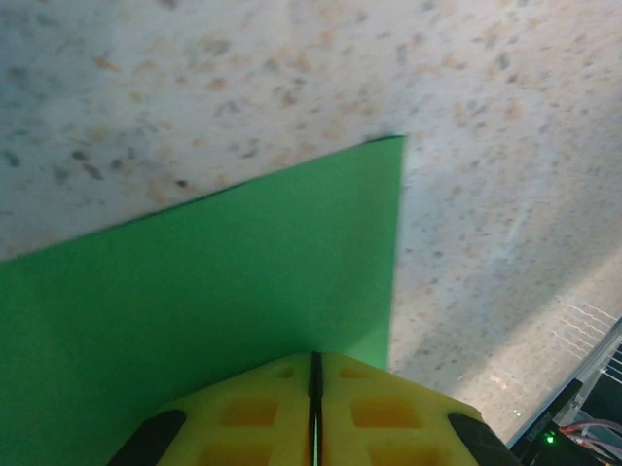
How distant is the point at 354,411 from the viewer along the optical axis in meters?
0.07

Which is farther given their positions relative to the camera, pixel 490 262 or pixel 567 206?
pixel 567 206

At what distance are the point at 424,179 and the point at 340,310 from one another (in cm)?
3.7

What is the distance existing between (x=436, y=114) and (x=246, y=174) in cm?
4.6

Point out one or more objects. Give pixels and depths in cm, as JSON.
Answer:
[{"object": "sheet", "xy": [195, 290], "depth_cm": 6.3}, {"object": "speckled table", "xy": [242, 68], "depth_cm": 5.2}]

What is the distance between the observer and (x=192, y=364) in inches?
2.72

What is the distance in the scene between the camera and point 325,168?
0.225 ft

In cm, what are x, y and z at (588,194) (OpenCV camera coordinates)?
(12.8, -1.8, 17.3)

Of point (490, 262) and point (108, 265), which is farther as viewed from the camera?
point (490, 262)

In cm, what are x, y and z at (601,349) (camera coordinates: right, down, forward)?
(37.8, 15.2, 48.9)

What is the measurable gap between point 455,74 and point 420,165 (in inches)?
0.80

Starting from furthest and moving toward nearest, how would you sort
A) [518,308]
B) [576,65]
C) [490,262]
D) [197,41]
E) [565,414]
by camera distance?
1. [565,414]
2. [518,308]
3. [490,262]
4. [576,65]
5. [197,41]

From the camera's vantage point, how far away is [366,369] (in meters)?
0.08

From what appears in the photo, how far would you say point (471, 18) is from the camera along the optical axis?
76 millimetres

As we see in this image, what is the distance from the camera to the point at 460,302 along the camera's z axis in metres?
0.14

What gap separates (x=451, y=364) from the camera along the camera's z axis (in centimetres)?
15.9

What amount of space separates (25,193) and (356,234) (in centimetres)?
5.7

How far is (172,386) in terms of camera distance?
2.70 inches
